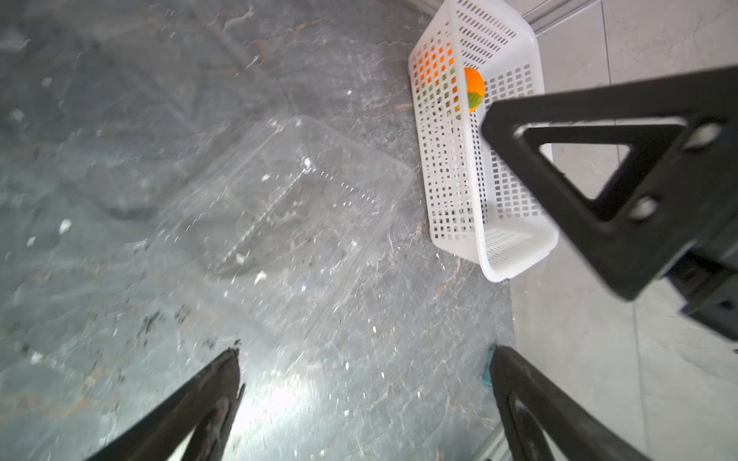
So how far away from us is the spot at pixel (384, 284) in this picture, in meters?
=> Approx. 0.338 m.
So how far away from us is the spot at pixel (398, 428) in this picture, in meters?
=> Approx. 0.338 m.
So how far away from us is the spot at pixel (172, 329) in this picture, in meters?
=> Approx. 0.203 m.
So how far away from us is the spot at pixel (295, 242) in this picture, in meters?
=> Approx. 0.268 m.
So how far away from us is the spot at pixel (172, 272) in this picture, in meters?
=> Approx. 0.205 m.
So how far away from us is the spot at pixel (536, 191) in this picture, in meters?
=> Approx. 0.096 m.
